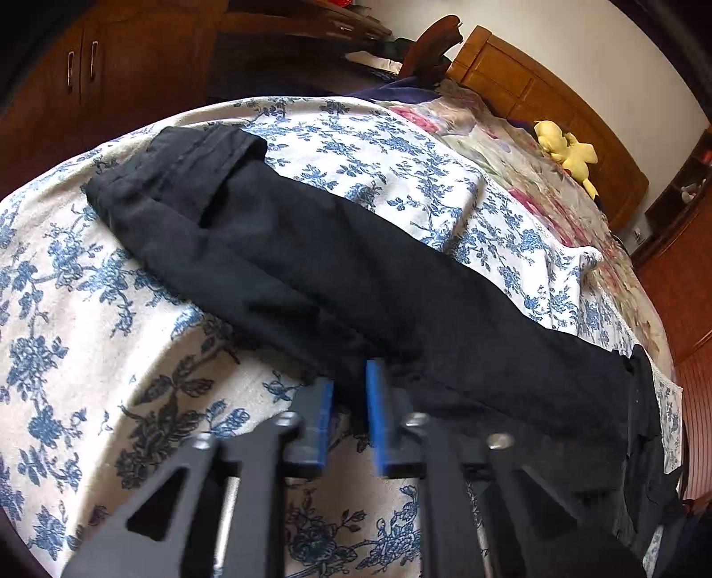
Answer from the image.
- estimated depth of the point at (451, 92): 87.7 centimeters.
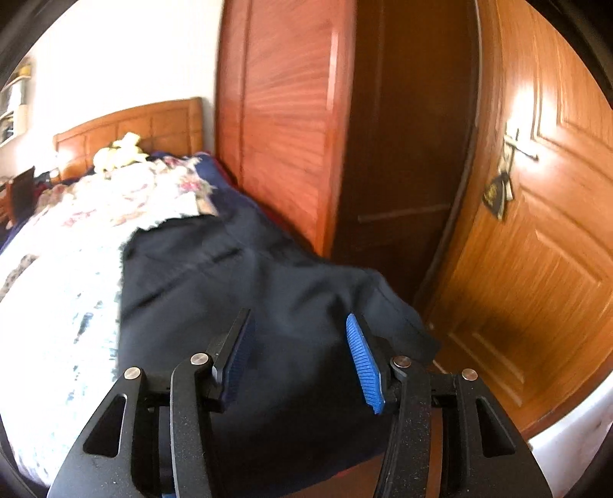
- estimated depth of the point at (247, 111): 80.2 centimeters.
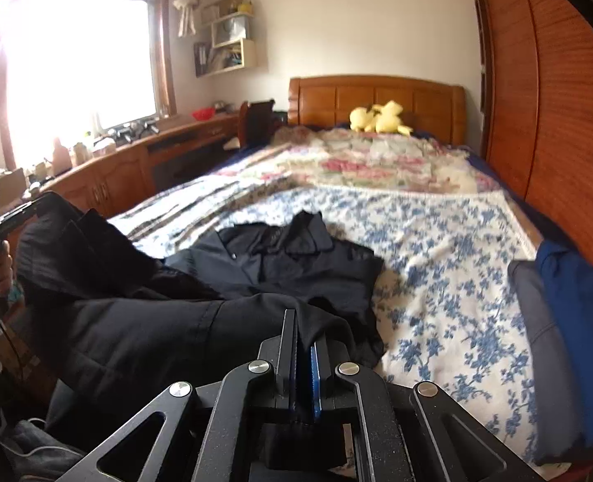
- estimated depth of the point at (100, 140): 118.2 centimeters.
